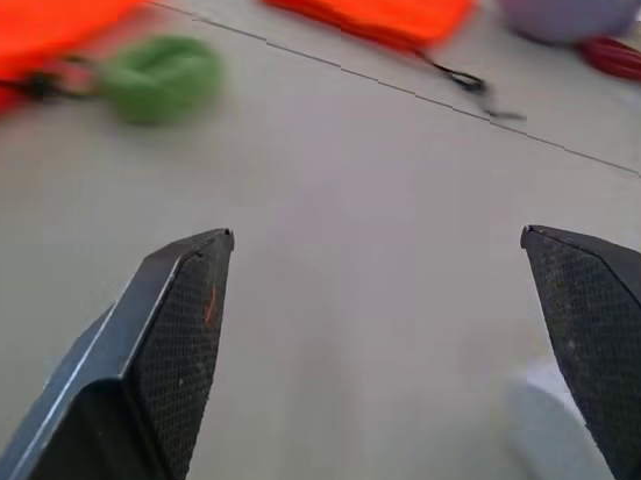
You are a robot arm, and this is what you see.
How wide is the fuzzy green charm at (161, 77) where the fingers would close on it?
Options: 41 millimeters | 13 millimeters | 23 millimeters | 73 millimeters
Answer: 41 millimeters
